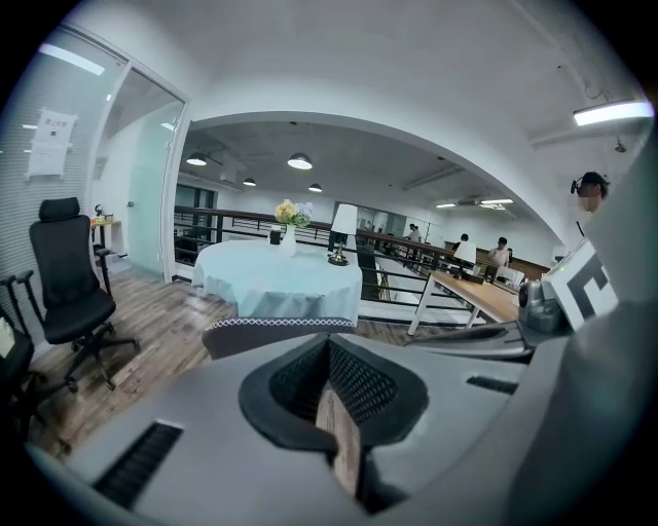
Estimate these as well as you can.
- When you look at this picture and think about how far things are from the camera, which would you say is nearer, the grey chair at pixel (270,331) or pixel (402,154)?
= grey chair at pixel (270,331)
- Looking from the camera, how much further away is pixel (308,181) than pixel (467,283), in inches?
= 174.9
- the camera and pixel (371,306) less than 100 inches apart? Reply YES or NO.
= YES.
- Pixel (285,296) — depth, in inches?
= 20.5
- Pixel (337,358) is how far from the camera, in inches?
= 3.7
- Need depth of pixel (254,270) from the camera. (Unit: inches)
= 24.5
